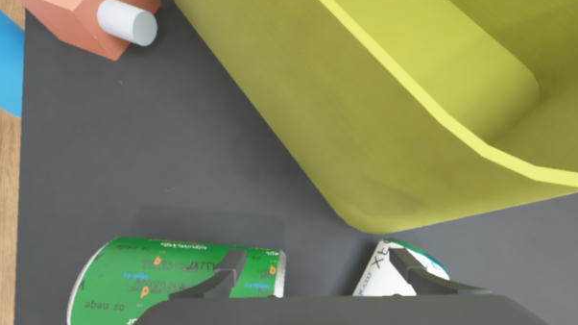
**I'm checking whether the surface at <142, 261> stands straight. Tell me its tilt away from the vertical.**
54°

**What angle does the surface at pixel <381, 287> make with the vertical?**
47°

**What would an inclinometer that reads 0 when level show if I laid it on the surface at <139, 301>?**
2°

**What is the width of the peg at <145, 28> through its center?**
3.2cm

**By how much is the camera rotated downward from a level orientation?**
71°

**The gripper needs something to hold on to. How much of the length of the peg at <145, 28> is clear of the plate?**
3.6cm

